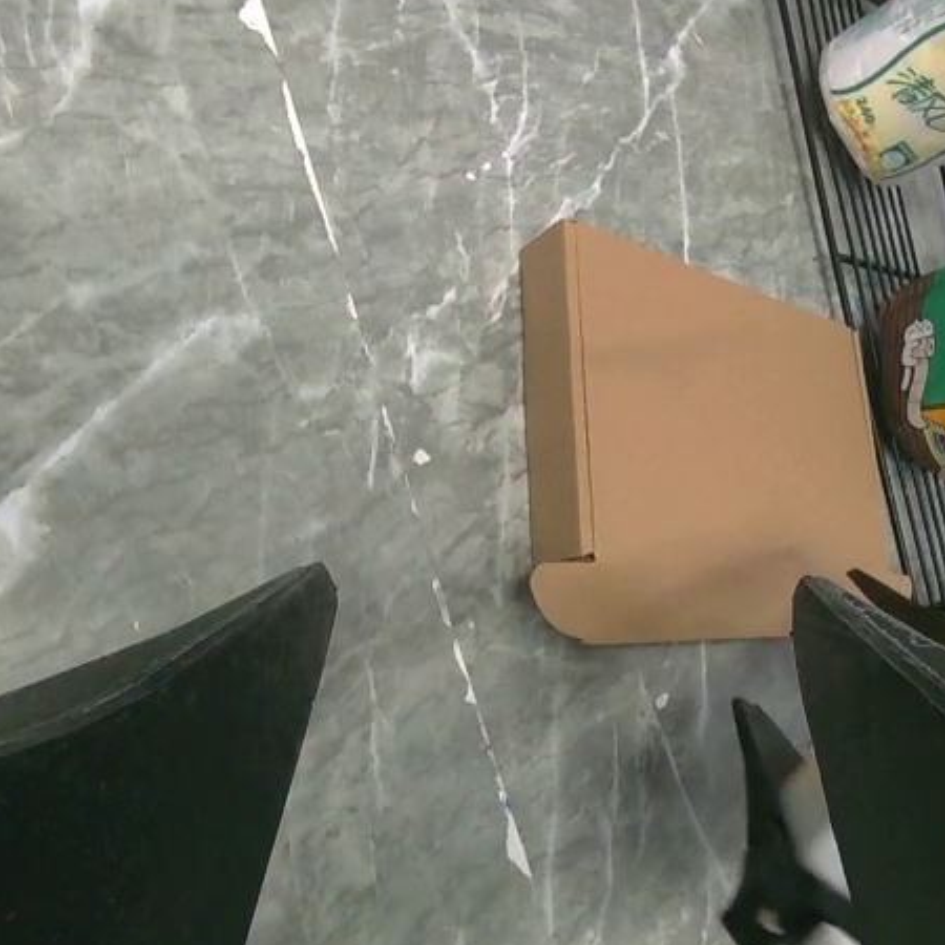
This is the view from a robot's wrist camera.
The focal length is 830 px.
Camera's-eye view: which sideways move, right or left, would risk hitting the white paper roll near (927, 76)?

Right.

If the image were cropped to keep only x < width / 2, would the white paper roll be cut out?

Yes.

